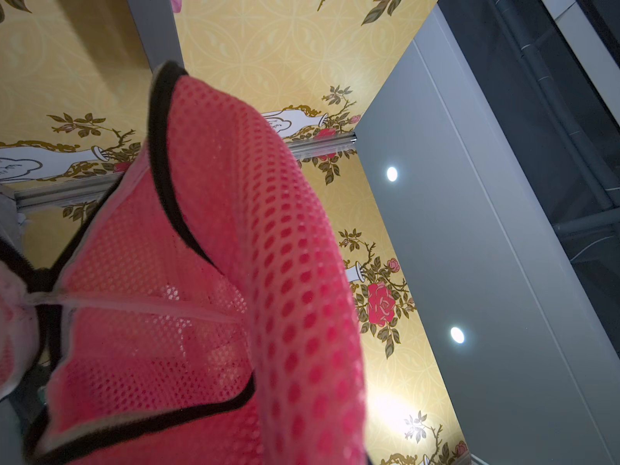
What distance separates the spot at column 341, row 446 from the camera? 5.4cm
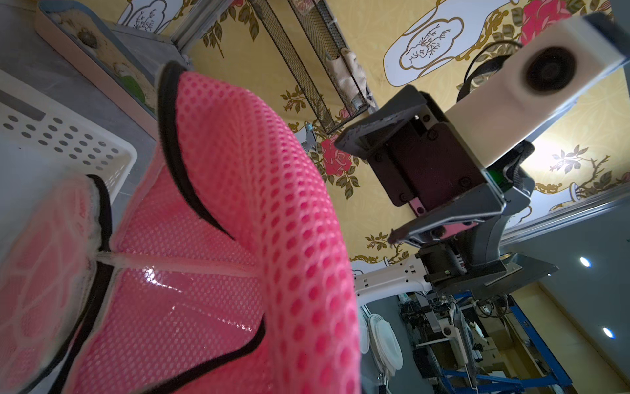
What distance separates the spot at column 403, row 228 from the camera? 14.0cm
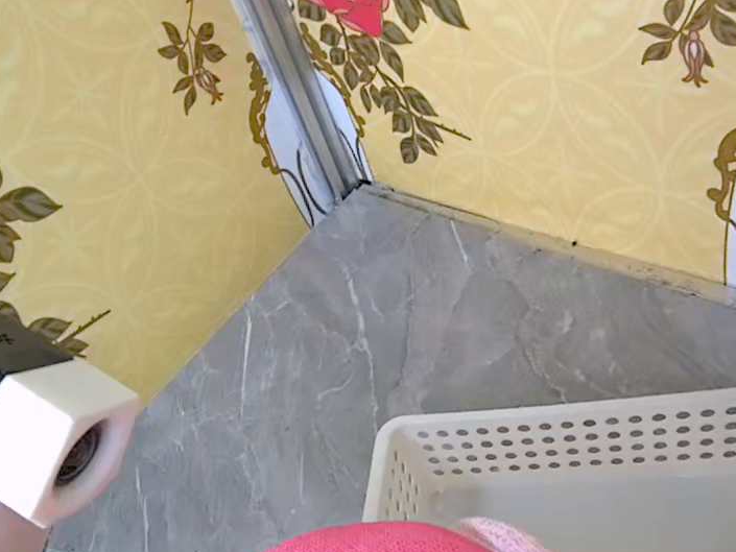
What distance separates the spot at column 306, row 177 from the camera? 88.7cm
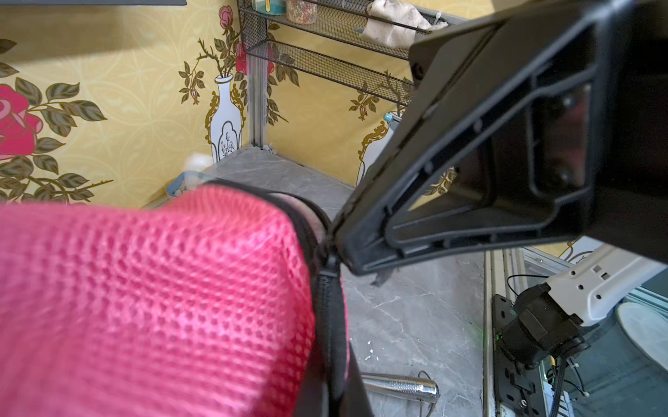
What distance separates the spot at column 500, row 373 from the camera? 44.8cm
